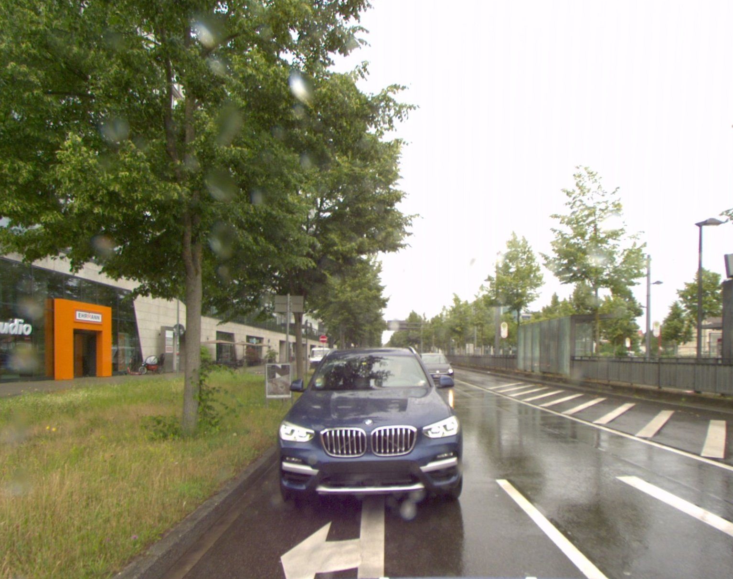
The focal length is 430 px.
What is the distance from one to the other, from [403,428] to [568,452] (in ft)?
14.0

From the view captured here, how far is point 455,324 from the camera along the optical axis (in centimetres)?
4558

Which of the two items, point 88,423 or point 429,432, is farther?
point 88,423

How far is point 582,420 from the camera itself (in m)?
9.77

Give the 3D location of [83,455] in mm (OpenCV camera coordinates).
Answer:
(-4062, 2400, 6133)

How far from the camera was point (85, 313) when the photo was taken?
23.8m

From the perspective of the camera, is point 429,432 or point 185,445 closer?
point 429,432

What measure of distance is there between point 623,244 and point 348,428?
15.8 m

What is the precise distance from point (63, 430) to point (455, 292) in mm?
41971

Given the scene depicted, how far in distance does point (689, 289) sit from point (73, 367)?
35362 millimetres

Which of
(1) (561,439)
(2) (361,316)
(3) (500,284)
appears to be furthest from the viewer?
(2) (361,316)

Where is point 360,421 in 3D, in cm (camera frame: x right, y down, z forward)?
(-5, 130, 412)

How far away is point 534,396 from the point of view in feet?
50.2

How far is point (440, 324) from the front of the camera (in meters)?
55.8

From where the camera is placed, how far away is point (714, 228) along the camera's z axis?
11.2 meters

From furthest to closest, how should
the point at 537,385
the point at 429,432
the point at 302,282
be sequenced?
the point at 537,385
the point at 302,282
the point at 429,432

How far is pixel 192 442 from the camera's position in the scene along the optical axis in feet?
21.6

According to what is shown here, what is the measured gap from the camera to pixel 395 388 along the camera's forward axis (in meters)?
6.07

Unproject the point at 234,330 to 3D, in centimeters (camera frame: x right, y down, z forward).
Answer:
(-1429, 463, 4826)

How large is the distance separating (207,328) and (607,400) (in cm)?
3564

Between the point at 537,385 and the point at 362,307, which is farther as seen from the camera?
the point at 362,307

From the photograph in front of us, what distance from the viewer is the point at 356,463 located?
11.5 feet

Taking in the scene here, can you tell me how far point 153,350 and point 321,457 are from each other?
31.3 metres
